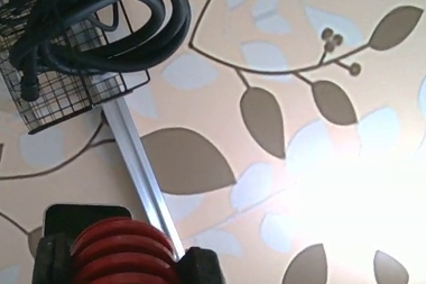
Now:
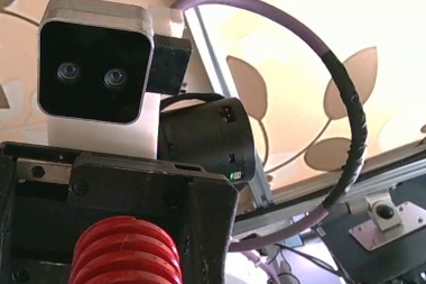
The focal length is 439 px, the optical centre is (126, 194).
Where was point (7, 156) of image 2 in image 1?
moved
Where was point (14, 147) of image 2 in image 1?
moved
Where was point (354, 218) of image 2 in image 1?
out of view
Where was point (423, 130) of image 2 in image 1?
out of view
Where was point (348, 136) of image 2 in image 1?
out of view
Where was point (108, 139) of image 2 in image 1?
out of view
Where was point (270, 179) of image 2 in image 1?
out of view
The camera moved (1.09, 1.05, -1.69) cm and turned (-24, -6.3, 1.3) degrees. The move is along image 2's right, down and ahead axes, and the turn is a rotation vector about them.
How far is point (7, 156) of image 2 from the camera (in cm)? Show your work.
In image 1: it moved, so can't triangulate
Depth by eye ≈ 16.6 cm
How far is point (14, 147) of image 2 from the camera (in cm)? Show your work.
In image 1: it moved, so can't triangulate
Depth by eye ≈ 17.6 cm
